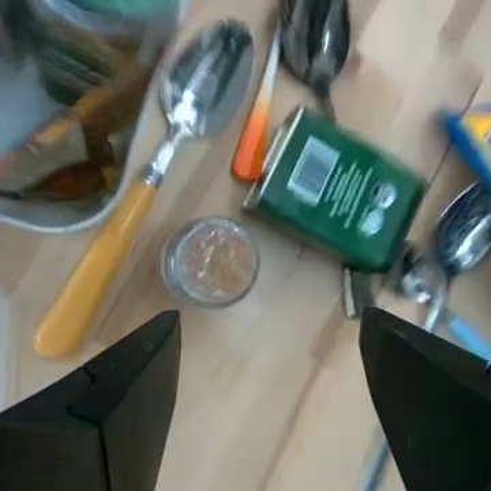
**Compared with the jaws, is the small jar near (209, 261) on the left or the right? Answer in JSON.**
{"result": "left"}

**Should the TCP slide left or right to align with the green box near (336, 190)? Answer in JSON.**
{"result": "right"}

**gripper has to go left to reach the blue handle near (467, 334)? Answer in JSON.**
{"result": false}

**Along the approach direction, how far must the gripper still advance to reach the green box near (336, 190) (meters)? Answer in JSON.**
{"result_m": 0.126}

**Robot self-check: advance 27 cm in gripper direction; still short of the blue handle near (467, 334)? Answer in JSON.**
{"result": false}

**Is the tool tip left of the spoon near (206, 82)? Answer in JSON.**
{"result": false}

